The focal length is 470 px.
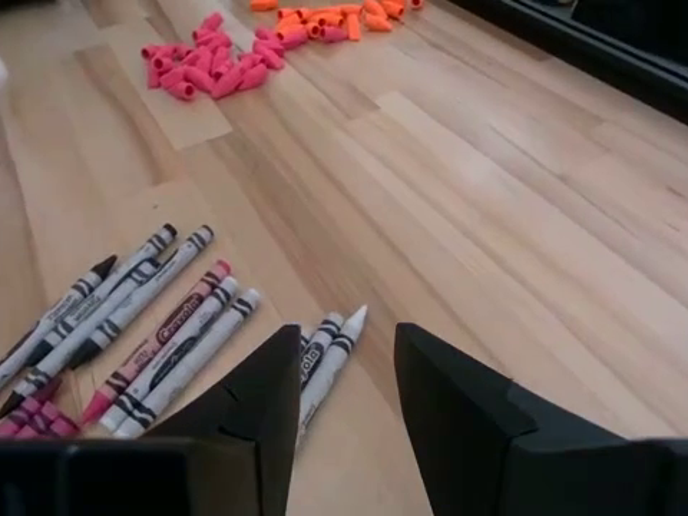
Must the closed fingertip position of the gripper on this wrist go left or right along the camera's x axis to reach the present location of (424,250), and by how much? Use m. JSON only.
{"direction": "right", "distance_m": 0.038}

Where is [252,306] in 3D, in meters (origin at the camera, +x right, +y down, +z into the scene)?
(-0.042, 0.022, 0.211)

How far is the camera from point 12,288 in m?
0.22

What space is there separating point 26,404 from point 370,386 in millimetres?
137

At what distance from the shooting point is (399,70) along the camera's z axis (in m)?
0.35

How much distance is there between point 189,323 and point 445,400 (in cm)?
14.8

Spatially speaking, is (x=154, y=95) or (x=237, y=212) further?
(x=154, y=95)

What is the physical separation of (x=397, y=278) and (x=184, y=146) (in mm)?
164

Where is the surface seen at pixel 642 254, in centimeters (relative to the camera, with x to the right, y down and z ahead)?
(14.9, -0.2, 24.3)

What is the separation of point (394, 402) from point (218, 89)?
0.25m

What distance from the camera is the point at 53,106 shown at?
0.32m

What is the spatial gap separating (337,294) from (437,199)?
0.09 metres

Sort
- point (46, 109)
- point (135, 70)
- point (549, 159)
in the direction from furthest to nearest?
point (135, 70) > point (46, 109) > point (549, 159)

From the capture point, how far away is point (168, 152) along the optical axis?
287mm

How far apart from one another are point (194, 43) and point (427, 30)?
0.645 feet

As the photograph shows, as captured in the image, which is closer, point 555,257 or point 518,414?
point 518,414

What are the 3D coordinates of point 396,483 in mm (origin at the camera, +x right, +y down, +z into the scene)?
(18, 81, 167)

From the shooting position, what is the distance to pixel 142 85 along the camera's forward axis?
0.34m

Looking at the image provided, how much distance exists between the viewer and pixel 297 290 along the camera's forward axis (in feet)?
0.73

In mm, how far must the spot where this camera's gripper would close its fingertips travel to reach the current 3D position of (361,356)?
94

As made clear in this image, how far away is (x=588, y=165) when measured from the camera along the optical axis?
0.945ft

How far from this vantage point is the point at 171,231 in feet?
0.78

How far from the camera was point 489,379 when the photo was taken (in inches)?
3.07

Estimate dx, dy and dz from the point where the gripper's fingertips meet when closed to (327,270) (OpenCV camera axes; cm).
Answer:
(-1.1, -1.3, 12.1)

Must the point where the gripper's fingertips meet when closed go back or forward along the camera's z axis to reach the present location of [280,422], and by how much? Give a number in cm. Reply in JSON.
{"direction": "back", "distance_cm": 3.6}

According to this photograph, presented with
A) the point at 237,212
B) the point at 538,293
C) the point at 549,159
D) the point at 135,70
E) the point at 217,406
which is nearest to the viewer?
the point at 217,406
